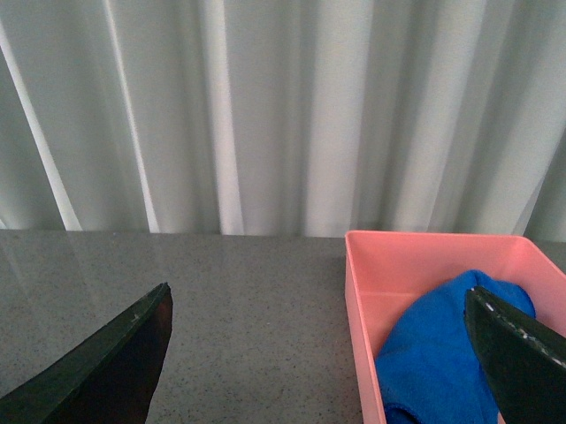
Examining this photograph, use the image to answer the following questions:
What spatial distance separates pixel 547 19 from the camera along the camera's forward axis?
1.584ft

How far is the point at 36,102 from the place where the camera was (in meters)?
0.549

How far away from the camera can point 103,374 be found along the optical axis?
70 millimetres

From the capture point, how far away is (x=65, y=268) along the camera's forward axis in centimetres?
58.2

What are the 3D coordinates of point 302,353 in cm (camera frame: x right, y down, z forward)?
(2.4, 16.9, 43.3)

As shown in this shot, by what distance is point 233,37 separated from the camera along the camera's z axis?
48.7 cm

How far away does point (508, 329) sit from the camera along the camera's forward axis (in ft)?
0.264

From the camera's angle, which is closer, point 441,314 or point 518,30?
point 441,314

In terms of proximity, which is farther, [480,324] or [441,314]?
[441,314]

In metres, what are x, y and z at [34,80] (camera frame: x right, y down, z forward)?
(-0.382, -0.209, 0.535)

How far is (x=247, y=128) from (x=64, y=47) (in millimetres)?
301

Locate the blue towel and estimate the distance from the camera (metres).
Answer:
[432, 354], 0.370 metres

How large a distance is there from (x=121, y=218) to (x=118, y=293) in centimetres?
22.2

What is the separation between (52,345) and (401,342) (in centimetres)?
43.3

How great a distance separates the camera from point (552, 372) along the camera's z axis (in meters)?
0.070

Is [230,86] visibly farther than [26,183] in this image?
No

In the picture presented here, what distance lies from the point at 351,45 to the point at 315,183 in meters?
0.227

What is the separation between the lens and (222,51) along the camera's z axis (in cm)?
49.7

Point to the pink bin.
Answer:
(358,291)
